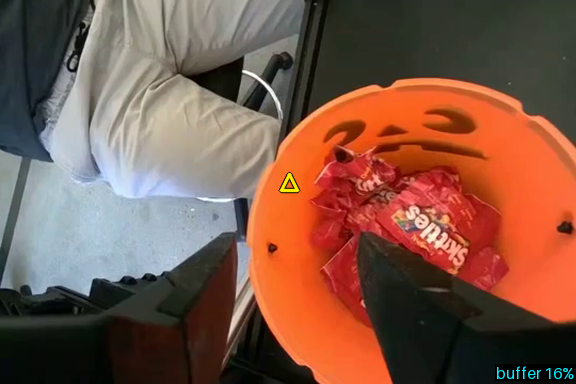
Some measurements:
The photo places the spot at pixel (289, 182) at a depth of 228 millimeters.
